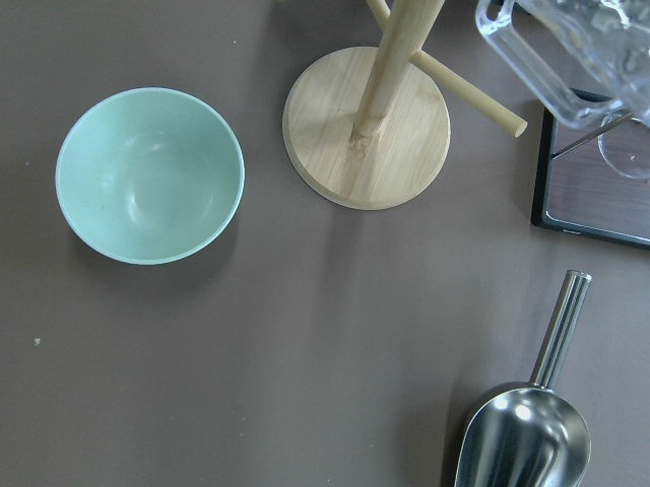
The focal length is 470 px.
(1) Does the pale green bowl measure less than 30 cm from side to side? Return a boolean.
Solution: true
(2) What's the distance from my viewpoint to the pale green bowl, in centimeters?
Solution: 38.9 cm
